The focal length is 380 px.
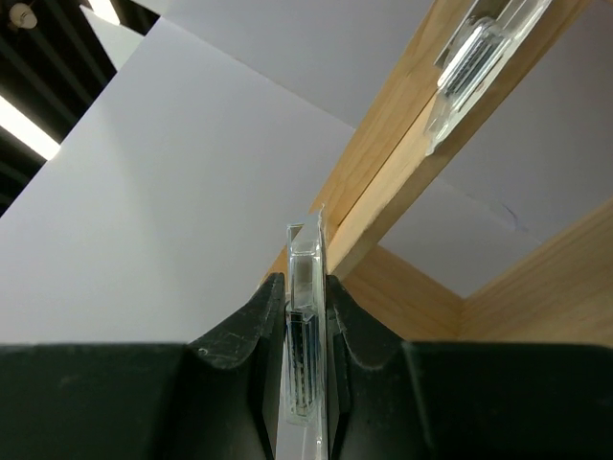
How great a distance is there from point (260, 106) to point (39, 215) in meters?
0.431

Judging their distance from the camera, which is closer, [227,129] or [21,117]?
[227,129]

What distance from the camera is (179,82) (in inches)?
27.99

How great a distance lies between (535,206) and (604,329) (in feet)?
1.322

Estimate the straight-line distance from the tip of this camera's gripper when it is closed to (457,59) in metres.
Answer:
0.176

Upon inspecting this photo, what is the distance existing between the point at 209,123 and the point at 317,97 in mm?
208

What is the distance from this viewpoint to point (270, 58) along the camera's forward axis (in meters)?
0.680

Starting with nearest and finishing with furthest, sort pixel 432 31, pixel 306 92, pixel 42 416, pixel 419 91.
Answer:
pixel 42 416
pixel 432 31
pixel 419 91
pixel 306 92

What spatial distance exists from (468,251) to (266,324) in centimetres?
69.9

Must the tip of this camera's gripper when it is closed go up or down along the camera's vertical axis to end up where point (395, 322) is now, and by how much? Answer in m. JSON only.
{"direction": "down", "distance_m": 0.102}

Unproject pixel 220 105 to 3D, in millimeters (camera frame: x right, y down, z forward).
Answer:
(-158, -232, 710)

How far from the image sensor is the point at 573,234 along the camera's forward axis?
416mm

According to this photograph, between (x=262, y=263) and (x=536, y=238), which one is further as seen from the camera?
(x=536, y=238)

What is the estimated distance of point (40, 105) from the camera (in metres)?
2.009

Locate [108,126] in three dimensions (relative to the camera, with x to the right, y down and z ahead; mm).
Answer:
(-356, -187, 680)

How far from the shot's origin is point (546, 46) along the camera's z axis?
18.1 cm

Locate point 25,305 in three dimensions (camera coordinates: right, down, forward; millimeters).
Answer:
(-456, 125, 608)

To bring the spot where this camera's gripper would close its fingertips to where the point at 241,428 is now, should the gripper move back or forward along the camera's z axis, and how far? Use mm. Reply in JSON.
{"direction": "back", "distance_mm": 90}

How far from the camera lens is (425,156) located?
0.237m

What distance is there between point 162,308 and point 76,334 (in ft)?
0.463

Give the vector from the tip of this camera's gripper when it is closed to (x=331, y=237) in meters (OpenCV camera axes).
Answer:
(0.042, -0.006, 0.399)

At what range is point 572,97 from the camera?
44.4cm

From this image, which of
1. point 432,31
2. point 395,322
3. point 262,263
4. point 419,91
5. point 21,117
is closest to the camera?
point 432,31

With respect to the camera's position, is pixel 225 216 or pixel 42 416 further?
pixel 225 216

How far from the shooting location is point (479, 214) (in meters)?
0.728

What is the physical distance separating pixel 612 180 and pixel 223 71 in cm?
66.4

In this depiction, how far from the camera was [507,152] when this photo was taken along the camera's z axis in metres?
0.587
